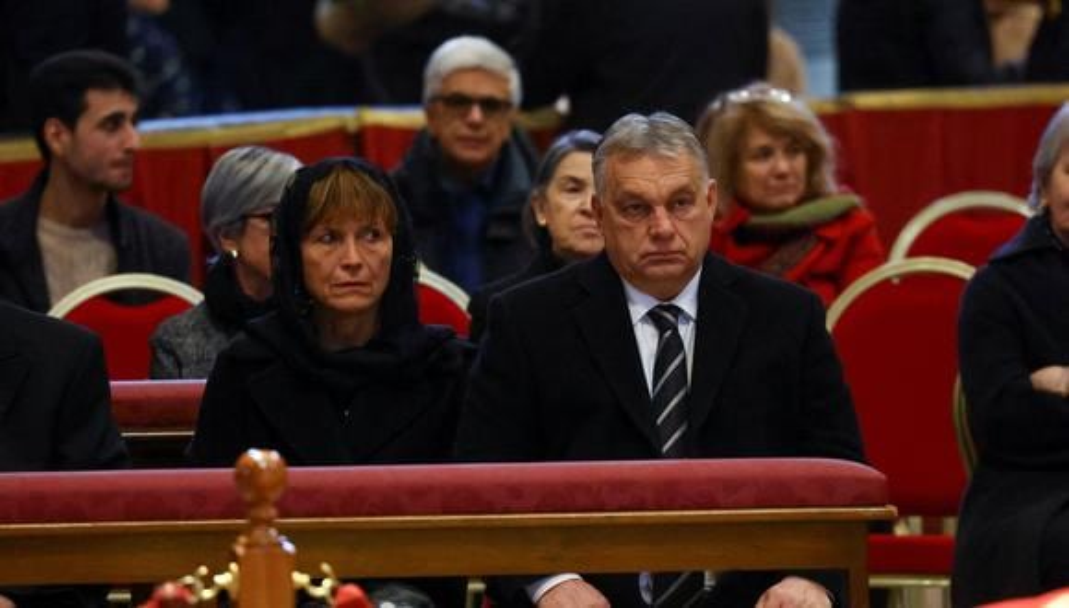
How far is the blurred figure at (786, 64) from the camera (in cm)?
2126.6
